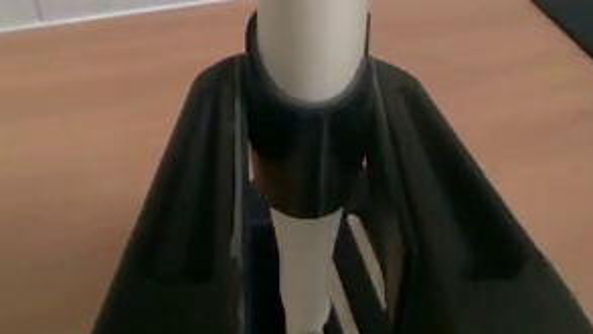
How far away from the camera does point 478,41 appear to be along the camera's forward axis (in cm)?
69.8

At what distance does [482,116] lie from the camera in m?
0.608

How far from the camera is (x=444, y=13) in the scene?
0.734m

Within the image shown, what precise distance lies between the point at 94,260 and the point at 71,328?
0.053 meters

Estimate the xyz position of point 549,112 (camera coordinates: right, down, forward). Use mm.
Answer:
(232, -52, 621)

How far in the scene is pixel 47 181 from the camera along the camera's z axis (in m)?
0.502

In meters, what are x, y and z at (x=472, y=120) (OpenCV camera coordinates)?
(0.156, -0.043, 0.601)

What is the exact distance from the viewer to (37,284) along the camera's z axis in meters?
0.437

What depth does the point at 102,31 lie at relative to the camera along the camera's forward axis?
0.657 metres

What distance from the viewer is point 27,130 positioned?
54.1 centimetres

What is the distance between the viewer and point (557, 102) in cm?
63.2

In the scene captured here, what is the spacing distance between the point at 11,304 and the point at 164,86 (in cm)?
24.6

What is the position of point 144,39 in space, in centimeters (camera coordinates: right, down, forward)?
(-15.4, -12.9, 64.9)

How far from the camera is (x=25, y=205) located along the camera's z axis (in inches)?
19.04

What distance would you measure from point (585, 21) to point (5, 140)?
61.4 centimetres
